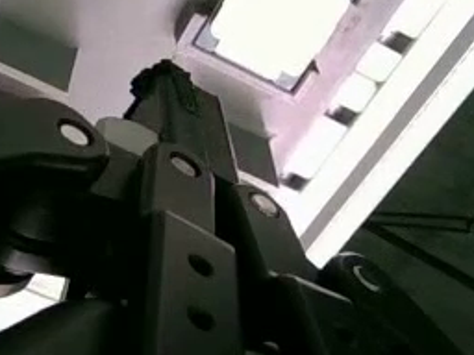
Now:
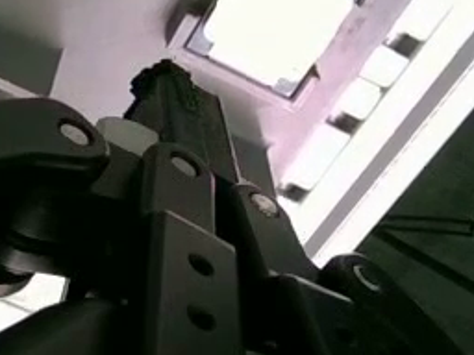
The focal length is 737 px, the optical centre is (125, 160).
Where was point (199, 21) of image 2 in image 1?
[206, 19]
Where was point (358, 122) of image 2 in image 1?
[354, 115]
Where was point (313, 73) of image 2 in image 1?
[313, 68]
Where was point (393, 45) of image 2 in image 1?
[387, 42]
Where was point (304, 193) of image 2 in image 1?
[304, 182]
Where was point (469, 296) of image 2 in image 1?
[467, 293]
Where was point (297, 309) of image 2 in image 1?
on the gripper
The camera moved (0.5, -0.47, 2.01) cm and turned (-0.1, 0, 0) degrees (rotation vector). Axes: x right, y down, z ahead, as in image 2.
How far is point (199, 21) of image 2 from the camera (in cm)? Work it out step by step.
In image 1: (206, 19)
Lens distortion: small
Corrected for the turn = (206, 19) rotated by (0.1, 0, 0) degrees = (206, 18)
Shift in x = 206 - 199 = 7 px, too small to triangulate
Depth ≈ 26.7 cm
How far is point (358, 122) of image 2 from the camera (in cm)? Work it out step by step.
In image 1: (354, 115)
Lens distortion: small
Corrected for the turn = (354, 115) rotated by (0.1, 0, 0) degrees = (354, 114)
Shift in y = 114 - 122 = -8 px, too small to triangulate
Depth ≈ 30.9 cm
